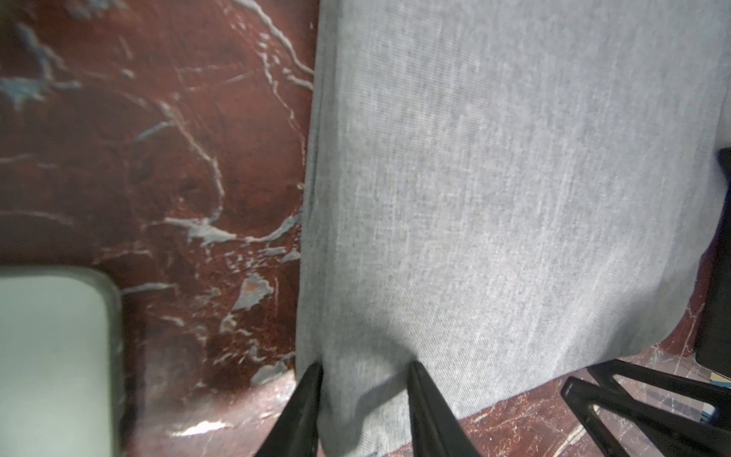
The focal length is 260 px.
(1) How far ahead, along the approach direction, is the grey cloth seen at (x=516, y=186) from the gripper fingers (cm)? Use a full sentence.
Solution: Only counting the approach direction, the grey cloth is forward of the fingertip plane by 1.7 cm.
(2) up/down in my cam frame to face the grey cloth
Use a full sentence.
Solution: Seen from the hand camera, aiming at the grey cloth calls for a shift up.
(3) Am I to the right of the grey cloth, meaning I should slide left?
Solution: No
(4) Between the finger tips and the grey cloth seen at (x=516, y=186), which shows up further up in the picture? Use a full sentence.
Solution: The grey cloth seen at (x=516, y=186) is further up in the picture.
